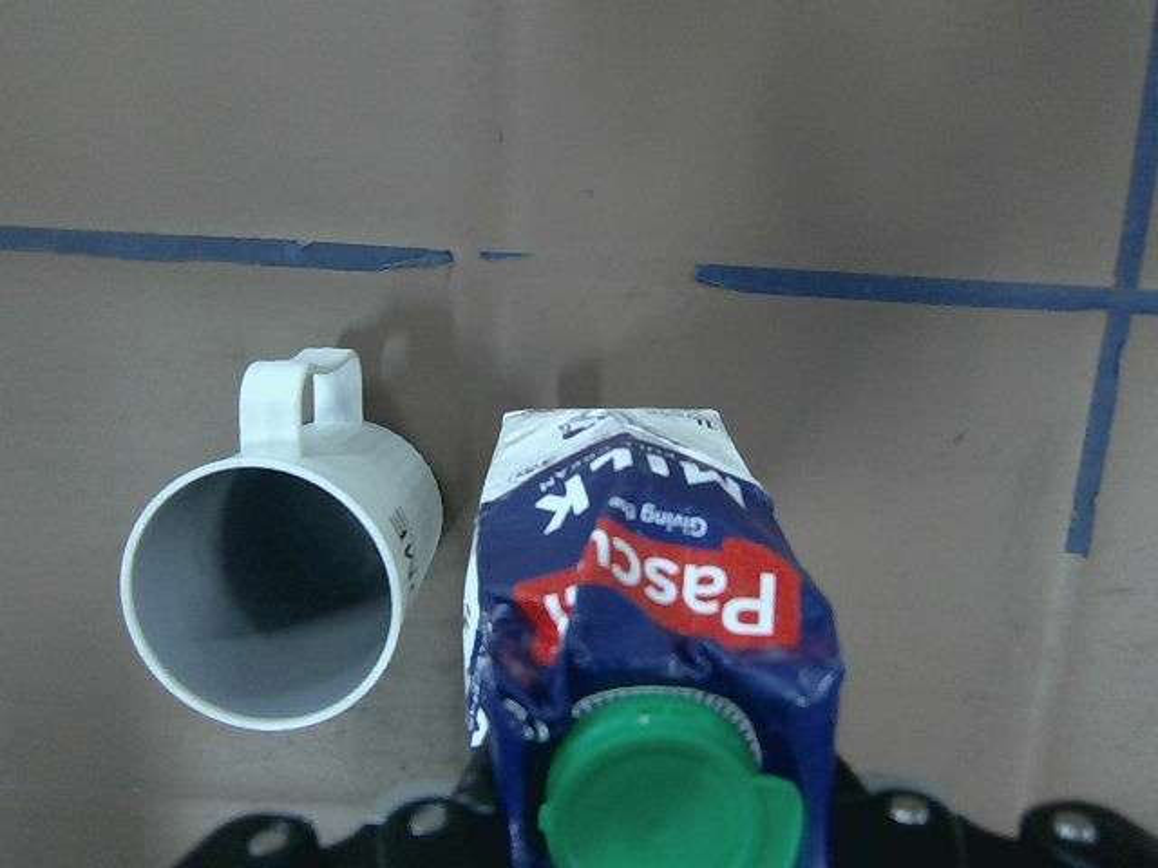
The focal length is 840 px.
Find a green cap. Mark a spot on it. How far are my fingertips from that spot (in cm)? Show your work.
Where the fingertips would meet: at (645, 739), depth: about 16.0 cm
Green cap: at (657, 785), depth: about 11.5 cm
Ahead = object depth - fingertip depth = 11.5 - 16.0 = -4.5 cm
Right of the fingertips: about -0.2 cm
Down from the fingertips: about -1.0 cm
Distance = sqrt(ahead^2 + right^2 + down^2) = sqrt((-4.5)^2 + (-0.2)^2 + (-1.0)^2) = 4.6 cm
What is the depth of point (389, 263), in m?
0.315
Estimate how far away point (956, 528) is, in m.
0.334
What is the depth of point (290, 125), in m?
0.305
